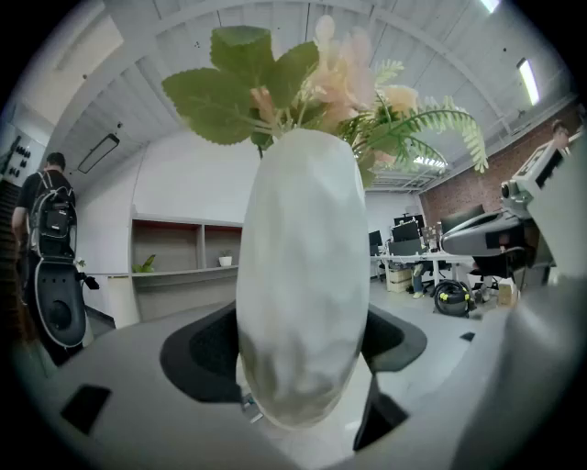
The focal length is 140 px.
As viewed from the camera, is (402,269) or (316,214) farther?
(402,269)

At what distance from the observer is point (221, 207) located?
122.1 cm

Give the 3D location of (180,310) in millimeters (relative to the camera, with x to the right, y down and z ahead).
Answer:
(-575, 385, 516)

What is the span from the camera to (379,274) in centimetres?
384.0

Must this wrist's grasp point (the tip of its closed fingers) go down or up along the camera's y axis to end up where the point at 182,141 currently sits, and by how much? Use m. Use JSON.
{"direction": "up", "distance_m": 1.261}

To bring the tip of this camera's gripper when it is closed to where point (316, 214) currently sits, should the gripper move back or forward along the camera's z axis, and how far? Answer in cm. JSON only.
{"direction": "back", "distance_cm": 3.9}

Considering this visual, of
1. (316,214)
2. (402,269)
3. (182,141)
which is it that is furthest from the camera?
(402,269)

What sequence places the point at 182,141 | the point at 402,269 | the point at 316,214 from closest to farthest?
the point at 316,214 → the point at 182,141 → the point at 402,269

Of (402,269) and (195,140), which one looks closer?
(195,140)

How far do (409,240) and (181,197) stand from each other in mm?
3465

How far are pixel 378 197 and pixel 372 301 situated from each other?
3483mm

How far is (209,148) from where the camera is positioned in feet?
4.333

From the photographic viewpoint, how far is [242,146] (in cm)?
134.6

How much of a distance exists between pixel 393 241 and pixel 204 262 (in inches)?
125.09

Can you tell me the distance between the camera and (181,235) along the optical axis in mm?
657

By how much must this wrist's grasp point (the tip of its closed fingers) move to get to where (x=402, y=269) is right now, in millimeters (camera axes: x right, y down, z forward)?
(2286, 723, 2400)

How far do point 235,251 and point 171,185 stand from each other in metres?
1.253

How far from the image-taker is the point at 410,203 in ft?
13.867

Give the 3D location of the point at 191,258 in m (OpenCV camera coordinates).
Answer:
(-0.597, 0.142, 0.675)

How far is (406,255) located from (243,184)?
2.898 metres

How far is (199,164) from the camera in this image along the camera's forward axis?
1.279 m

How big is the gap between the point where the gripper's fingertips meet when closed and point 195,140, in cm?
214.5

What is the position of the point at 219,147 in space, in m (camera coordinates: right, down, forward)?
(-0.879, -0.998, 1.330)

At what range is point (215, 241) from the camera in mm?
782

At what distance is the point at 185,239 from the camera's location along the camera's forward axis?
673 mm

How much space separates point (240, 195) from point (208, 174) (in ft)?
1.544
